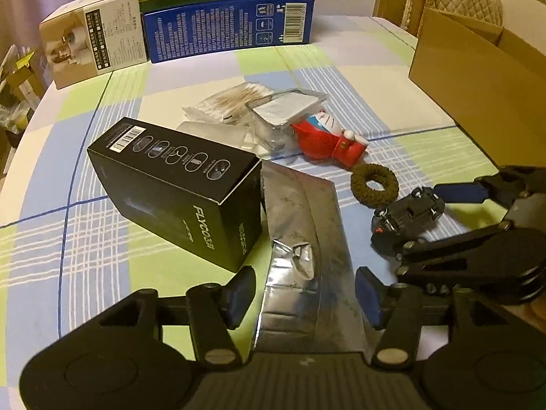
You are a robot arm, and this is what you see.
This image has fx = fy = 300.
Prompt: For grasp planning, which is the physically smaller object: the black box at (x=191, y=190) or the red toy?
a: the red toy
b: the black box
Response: a

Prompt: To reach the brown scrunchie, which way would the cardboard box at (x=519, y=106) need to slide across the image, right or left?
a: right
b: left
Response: b

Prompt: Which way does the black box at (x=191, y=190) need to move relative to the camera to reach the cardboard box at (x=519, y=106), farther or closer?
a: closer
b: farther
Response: b

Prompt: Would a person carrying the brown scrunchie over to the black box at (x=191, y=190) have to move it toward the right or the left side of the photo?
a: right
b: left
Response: b

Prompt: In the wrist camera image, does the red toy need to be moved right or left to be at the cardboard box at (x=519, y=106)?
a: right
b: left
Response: a

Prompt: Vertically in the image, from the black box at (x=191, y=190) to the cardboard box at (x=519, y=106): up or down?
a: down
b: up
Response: b

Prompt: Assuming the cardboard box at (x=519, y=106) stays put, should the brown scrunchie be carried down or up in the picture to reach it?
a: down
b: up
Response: b

